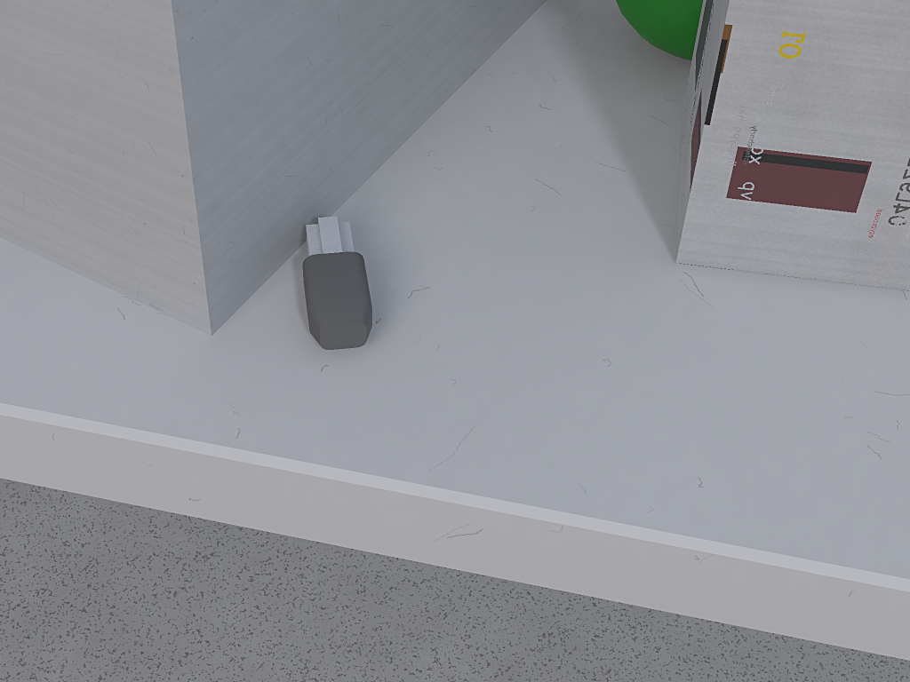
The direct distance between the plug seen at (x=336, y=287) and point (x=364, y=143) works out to 0.057 m.
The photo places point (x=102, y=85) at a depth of 0.319 m.
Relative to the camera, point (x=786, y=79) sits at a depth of 0.340 m.
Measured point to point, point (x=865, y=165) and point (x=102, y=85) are 0.186 m apart.
